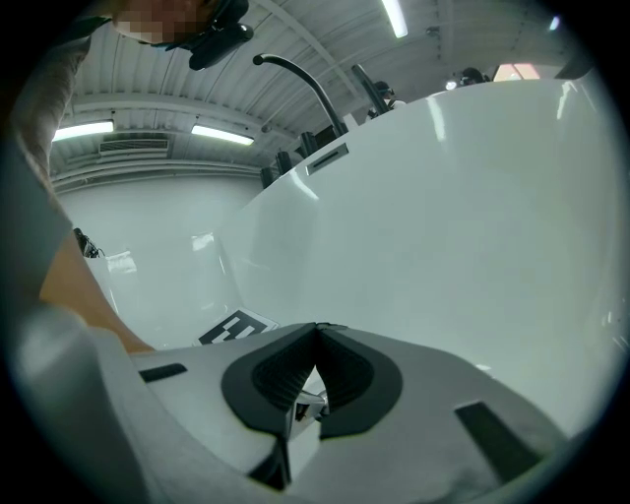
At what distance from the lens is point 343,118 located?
2461mm

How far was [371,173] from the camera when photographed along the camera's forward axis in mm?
239

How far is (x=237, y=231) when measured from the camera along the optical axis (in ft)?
1.821

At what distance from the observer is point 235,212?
3.234 meters

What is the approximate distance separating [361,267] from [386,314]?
4.20 inches

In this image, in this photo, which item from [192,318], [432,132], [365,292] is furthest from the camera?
[192,318]

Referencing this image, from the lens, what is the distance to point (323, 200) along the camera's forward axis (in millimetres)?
308

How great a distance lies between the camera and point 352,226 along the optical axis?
278 mm

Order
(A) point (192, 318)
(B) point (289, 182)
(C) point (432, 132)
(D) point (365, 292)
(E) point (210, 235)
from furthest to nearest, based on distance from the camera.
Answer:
(E) point (210, 235)
(A) point (192, 318)
(B) point (289, 182)
(D) point (365, 292)
(C) point (432, 132)

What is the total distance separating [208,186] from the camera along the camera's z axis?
9.027ft

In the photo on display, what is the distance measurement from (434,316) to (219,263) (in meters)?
0.822

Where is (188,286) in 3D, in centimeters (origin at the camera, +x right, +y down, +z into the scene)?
(-58.0, 17.6, 53.0)

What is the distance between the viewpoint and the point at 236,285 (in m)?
0.633

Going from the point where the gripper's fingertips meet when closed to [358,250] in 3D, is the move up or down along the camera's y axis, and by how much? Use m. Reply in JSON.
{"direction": "up", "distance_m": 0.048}

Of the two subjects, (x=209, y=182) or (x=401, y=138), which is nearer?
(x=401, y=138)

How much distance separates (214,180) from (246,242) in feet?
11.608

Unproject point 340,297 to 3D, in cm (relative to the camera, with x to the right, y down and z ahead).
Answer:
(5.1, 11.2, 32.0)

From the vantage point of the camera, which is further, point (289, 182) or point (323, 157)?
point (289, 182)

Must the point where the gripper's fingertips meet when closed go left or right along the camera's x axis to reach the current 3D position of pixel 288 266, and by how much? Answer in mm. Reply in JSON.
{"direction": "left", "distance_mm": 72}

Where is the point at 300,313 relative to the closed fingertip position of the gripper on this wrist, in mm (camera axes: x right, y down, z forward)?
(-41, 138, 300)

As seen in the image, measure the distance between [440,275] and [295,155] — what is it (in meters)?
4.259

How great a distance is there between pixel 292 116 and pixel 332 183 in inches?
129.76

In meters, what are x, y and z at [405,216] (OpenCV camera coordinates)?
(0.143, -0.052, 0.218)

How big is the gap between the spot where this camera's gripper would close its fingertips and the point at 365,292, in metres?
0.207

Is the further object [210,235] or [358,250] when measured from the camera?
[210,235]

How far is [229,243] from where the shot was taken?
24.04 inches

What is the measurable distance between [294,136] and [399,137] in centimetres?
365.3
